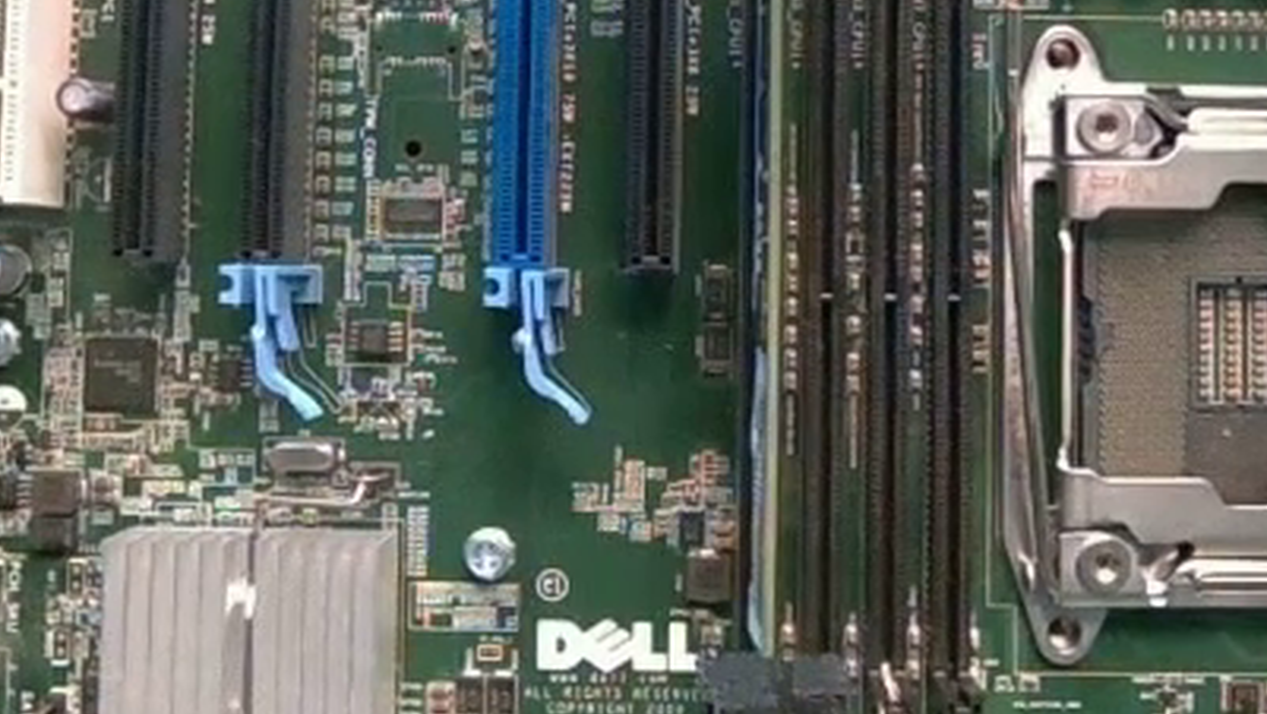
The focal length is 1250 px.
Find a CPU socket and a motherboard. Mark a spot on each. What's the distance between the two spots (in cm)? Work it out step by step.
CPU socket: pixel (1230, 431), depth ≈ 20.0 cm
Motherboard: pixel (652, 105), depth ≈ 20.0 cm
Gap in the image plane ≈ 10.7 cm
Depth gap = 20.0 - 20.0 = 0.0 cm
Total distance = √(gap in the image plane² + depth gap²) = √(10.7² + 0.0²) = 10.7 cm
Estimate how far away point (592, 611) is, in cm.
20.1
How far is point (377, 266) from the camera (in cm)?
20.4
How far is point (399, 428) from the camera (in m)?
0.203
